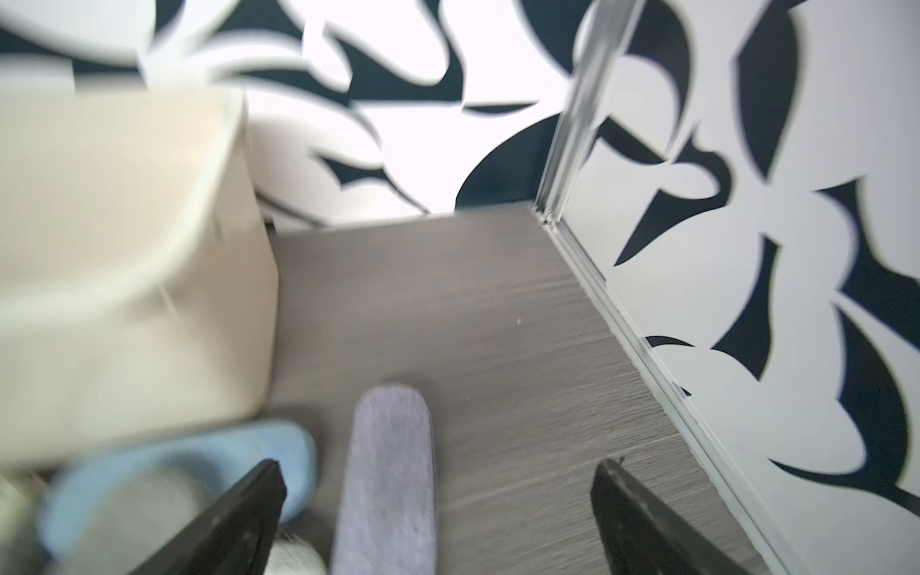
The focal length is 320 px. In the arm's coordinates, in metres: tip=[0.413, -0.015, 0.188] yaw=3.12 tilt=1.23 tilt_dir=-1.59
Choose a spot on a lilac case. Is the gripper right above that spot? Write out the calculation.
Lilac case: pixel (388, 473)
Where the gripper would land: (448, 560)
Gap right in the picture ≈ -0.041 m
Gap up in the picture ≈ 0.038 m
Picture right, in the arm's axes = (cos(yaw), sin(yaw)) = (cos(3.12), sin(3.12)) = (-1.000, 0.022)
Picture up, in the arm's axes = (-sin(yaw), cos(yaw)) = (-0.022, -1.000)
Move = gap right × picture right + gap up × picture up = -0.041 × (-1.000, 0.022) + 0.038 × (-0.022, -1.000) = (0.040, -0.039) m
New position = tip + move = (0.413, -0.015) + (0.040, -0.039) = (0.453, -0.054) m
Distance to move = √(0.040² + (-0.039)²) = 0.056 m
Lined up (within 0.02 m)? 0.056 ≥ 0.02, so no
